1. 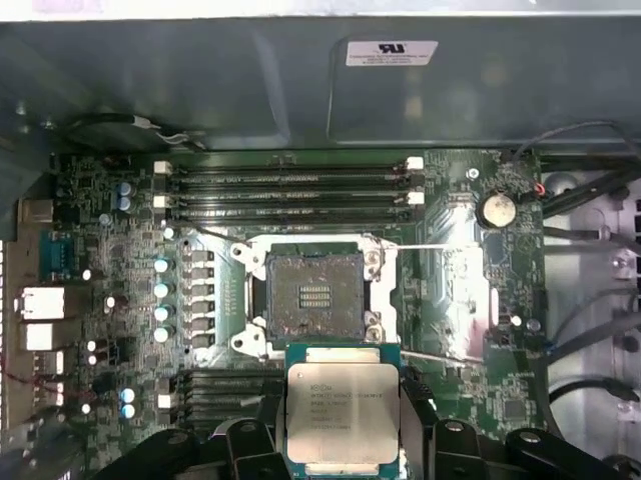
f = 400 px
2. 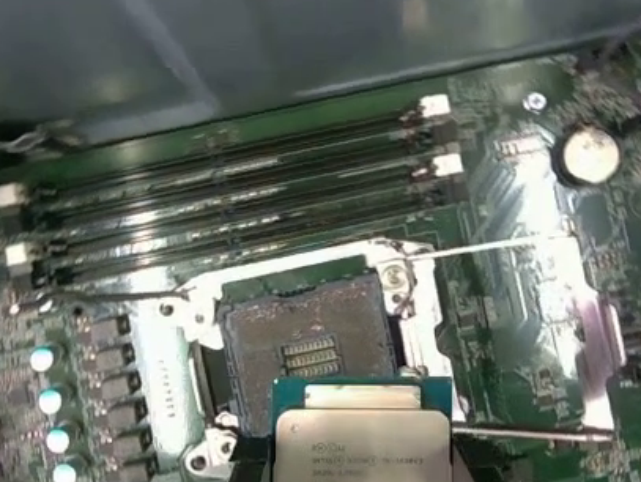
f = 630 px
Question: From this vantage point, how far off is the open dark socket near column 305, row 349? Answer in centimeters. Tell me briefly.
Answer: Close to 22.3 centimetres.

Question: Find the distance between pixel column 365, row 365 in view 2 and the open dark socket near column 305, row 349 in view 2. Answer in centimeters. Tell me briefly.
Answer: It comes to 2.2 centimetres.

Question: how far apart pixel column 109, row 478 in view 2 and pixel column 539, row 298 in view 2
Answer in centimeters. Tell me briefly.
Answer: Around 16.9 centimetres.

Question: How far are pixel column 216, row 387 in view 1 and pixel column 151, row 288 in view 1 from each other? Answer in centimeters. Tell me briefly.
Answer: Looks like 7.3 centimetres.

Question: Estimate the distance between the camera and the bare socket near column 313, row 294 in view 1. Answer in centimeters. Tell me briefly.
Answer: Close to 24.1 centimetres.

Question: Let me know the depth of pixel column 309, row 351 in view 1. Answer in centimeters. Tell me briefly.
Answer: Pixel column 309, row 351 in view 1 sits about 15.5 centimetres away.

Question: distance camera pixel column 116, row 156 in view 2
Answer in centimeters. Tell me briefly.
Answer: It's roughly 22.8 centimetres from the lens.

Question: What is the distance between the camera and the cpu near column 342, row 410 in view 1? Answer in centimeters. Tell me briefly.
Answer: It's about 15.2 centimetres away.

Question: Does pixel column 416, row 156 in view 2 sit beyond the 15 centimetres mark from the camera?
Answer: yes

